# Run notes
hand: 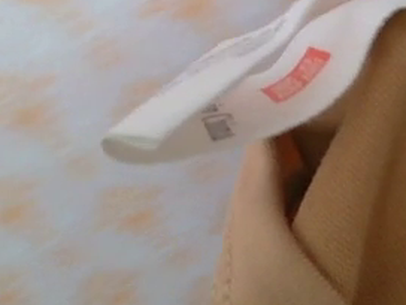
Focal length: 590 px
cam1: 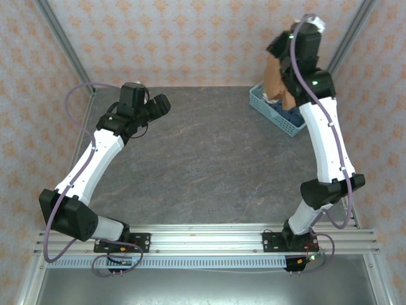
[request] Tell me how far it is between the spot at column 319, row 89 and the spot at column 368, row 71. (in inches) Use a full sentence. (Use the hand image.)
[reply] The direct distance between the spot at column 319, row 89 and the spot at column 368, row 71 works out to 0.2in.
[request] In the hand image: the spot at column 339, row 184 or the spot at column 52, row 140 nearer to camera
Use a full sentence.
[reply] Of the two, the spot at column 339, row 184 and the spot at column 52, row 140, the one nearest the camera is the spot at column 339, row 184.
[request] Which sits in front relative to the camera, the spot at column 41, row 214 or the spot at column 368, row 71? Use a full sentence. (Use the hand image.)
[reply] Between the spot at column 368, row 71 and the spot at column 41, row 214, the nearer to the camera turns out to be the spot at column 368, row 71.
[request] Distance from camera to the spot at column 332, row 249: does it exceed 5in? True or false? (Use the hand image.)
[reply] False.
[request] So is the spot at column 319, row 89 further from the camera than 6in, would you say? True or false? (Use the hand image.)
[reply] False.
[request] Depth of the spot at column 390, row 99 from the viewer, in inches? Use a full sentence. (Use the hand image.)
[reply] The spot at column 390, row 99 sits 2.4in from the camera.
